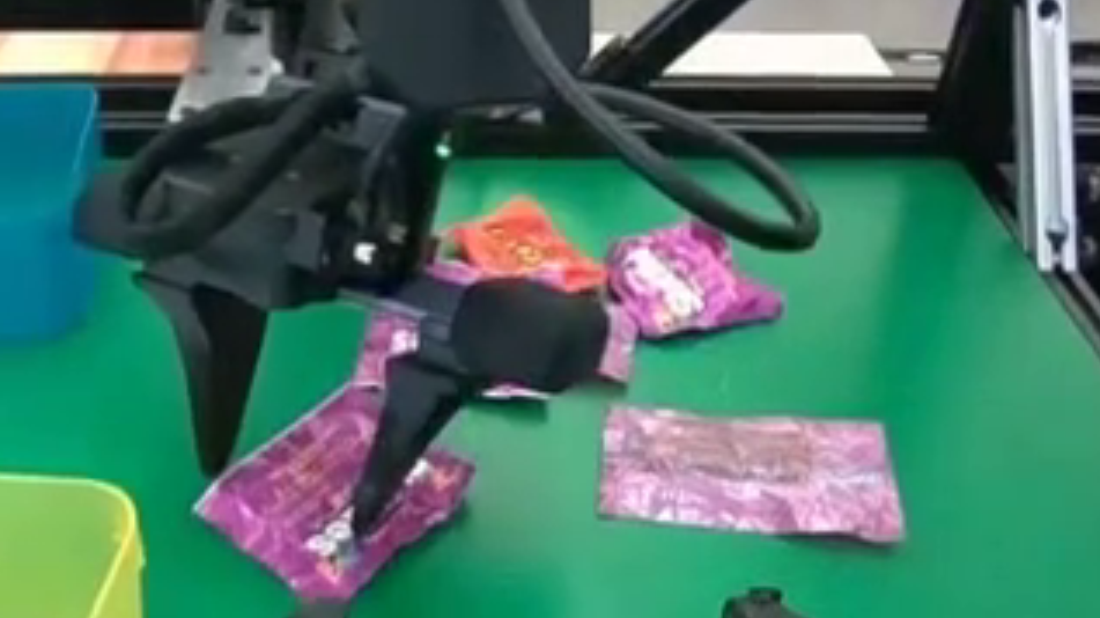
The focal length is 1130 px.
In the horizontal range covered by the magenta packet at [699, 470] and the reddish-pink packet at [275, 501], is the reddish-pink packet at [275, 501] at the right or left end? Format: JSON -> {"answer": "left"}
If a marble started at the reddish-pink packet at [275, 501] and rolled straight toward the right edge of the photo, would it cross the photo's centre line? Format: JSON -> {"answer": "yes"}
